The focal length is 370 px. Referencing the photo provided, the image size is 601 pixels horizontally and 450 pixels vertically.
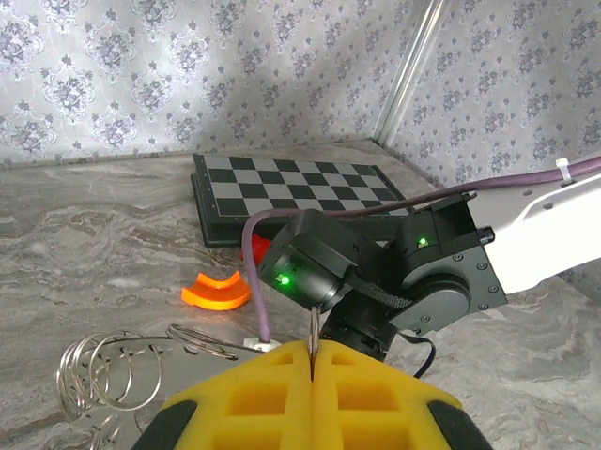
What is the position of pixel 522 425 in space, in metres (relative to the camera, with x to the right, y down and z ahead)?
(0.240, 0.221, 0.402)

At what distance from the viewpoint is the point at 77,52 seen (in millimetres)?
504

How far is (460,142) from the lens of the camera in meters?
0.856

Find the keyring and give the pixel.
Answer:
(114, 376)

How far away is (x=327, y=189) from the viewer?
2.013 feet

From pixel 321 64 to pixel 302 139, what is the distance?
170mm

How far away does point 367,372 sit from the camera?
0.239 ft

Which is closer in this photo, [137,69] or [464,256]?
[464,256]

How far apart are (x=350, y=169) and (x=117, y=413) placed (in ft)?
1.742

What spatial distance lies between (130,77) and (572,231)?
596mm

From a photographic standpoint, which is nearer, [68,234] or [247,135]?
[68,234]

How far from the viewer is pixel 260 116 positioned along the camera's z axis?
748mm

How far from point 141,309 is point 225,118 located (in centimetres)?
42.9

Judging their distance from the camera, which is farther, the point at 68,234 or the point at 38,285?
the point at 68,234

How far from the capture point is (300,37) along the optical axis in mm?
693

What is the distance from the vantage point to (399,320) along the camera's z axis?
0.259m

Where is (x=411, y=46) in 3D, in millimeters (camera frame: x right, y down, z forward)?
(253, -426, 868)

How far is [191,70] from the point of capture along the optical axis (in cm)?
61.1
